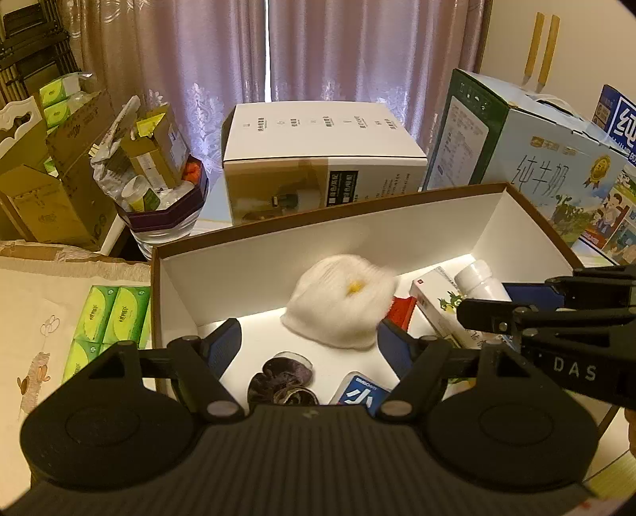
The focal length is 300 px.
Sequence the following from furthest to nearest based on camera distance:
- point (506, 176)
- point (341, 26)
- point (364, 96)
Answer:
point (364, 96), point (341, 26), point (506, 176)

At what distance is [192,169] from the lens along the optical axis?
0.85 m

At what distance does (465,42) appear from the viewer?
0.82 metres

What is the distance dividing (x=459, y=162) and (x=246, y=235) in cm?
25.8

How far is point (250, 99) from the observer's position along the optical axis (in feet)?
3.66

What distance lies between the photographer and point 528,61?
0.56 m

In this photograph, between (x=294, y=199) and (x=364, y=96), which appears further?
(x=364, y=96)

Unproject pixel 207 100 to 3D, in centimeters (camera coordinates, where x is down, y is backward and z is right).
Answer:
(-68.2, -114.5, -46.1)

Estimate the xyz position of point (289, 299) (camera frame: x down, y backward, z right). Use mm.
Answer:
(46, -282, -21)

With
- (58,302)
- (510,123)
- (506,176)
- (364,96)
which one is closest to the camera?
(510,123)

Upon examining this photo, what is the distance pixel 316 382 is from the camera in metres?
0.24

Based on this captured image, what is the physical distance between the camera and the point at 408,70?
98.7 cm

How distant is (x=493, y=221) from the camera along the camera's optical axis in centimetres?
29.8

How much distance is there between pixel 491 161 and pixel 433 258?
127 millimetres

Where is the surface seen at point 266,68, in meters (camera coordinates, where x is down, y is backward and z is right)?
(-0.729, -1.003, -0.177)

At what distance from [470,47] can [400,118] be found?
0.46 metres

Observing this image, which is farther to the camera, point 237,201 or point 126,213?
point 126,213

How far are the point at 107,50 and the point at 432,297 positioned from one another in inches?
61.54

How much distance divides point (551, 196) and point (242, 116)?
15.06 inches

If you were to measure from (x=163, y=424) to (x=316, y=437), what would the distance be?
0.03 meters

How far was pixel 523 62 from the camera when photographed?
0.59m

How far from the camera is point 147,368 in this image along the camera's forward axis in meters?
0.08
